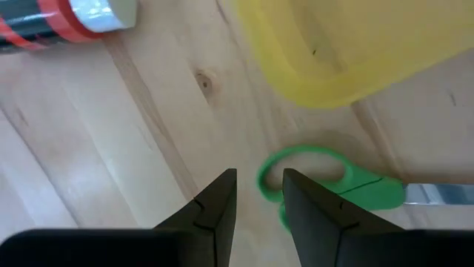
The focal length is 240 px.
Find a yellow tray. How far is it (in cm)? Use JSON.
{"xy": [348, 44], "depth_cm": 12.5}
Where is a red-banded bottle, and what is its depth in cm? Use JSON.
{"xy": [67, 18], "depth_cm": 12.2}
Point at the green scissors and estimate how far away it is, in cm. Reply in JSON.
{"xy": [370, 191], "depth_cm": 13.1}
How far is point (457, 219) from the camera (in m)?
0.129
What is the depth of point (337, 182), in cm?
13.7
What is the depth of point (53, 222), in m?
0.186
